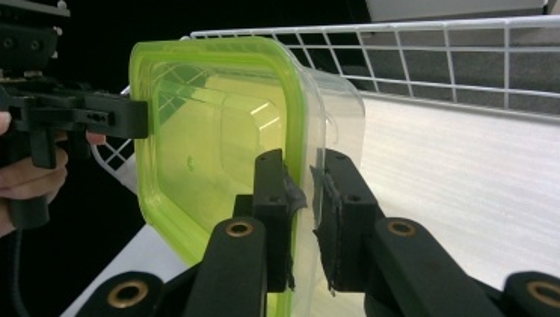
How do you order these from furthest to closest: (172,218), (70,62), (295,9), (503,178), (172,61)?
1. (295,9)
2. (70,62)
3. (172,218)
4. (172,61)
5. (503,178)

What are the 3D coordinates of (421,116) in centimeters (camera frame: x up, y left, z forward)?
(2.5, -8.5, 19.8)

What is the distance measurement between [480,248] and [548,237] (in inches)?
0.95

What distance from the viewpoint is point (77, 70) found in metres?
0.990

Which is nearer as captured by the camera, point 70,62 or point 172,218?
point 172,218

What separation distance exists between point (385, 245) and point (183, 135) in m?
0.157

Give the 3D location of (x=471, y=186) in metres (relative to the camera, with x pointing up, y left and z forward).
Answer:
(-0.013, -0.091, 0.158)

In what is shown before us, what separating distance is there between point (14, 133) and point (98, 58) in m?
0.939

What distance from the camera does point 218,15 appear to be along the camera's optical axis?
1.229m

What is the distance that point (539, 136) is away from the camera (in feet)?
0.519

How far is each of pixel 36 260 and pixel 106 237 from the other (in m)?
0.217

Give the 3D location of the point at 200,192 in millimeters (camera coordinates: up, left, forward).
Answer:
(-21, 49, 198)

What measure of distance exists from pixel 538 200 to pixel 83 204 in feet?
4.109

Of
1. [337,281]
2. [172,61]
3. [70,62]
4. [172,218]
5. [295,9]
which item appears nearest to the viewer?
[337,281]

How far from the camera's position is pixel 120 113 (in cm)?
19.5

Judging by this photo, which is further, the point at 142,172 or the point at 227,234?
the point at 142,172

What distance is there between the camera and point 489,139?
0.169 m

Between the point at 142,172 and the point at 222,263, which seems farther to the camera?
the point at 142,172

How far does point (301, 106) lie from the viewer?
88 mm

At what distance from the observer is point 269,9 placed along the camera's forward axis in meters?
1.353

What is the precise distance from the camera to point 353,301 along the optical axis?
0.146m

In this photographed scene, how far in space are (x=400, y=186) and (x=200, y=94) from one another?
11.8 cm

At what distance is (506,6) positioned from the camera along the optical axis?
1.279m
